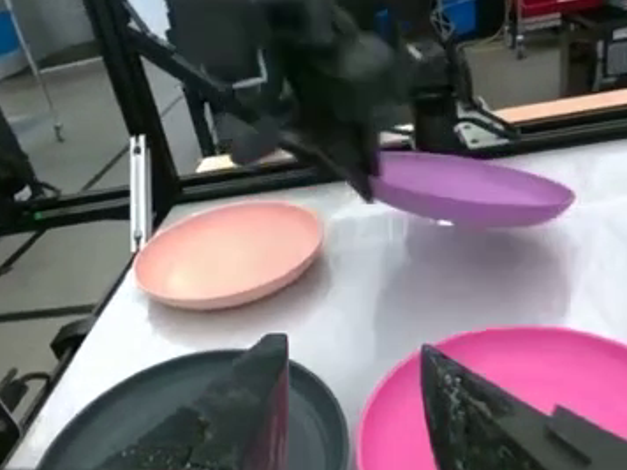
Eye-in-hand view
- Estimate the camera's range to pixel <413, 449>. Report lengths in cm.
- About 33.9cm from the camera.
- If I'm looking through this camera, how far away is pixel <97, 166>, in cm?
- Pixel <97, 166> sits about 352.7cm away.
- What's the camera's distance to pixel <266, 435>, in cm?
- About 7.5cm.
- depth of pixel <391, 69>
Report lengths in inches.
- Approximately 15.4in.
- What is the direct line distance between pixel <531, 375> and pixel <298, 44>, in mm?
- Somewhere around 269mm.
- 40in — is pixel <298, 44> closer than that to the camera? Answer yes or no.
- yes
